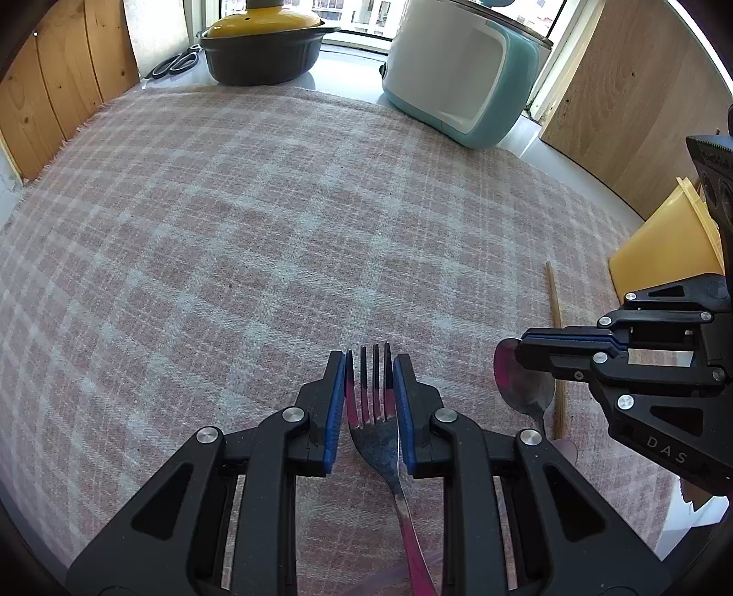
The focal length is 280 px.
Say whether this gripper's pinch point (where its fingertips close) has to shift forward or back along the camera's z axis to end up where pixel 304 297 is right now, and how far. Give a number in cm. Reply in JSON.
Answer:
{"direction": "forward", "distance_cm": 2.3}

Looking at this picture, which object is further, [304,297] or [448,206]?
[448,206]

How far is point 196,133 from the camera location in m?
0.20

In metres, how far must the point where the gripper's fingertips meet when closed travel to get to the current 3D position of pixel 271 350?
0.05

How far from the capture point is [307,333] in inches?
5.72

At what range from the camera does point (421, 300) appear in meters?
0.17

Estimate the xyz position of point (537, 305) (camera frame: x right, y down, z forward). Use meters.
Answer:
(0.125, 0.012, 0.182)

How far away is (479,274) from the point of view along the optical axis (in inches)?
7.22

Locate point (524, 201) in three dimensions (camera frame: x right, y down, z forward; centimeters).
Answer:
(15.2, -8.5, 23.5)

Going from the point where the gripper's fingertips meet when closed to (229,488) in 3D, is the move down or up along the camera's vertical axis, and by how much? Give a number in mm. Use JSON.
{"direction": "down", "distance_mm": 23}

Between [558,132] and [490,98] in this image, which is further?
[558,132]

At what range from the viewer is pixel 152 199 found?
164 mm

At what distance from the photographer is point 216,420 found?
116mm

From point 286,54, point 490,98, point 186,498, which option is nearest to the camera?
point 186,498

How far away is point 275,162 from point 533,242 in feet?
0.73

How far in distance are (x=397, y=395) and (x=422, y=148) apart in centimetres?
22.2

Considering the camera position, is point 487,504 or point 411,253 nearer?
point 487,504

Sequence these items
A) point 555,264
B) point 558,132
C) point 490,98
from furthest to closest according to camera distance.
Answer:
point 558,132 → point 555,264 → point 490,98

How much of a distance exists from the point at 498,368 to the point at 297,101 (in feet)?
1.00

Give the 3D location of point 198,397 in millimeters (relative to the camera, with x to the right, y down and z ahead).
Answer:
(-87, 55, 118)

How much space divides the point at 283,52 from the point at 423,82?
0.16 m

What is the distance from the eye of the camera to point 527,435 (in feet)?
0.21

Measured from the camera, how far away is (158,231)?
6.03 inches

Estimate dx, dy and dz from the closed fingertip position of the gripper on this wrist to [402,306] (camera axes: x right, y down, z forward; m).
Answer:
(0.020, -0.025, 0.031)

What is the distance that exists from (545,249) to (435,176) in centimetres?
11.6

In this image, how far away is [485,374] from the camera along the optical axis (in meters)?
0.15

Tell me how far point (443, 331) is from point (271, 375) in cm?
9.8
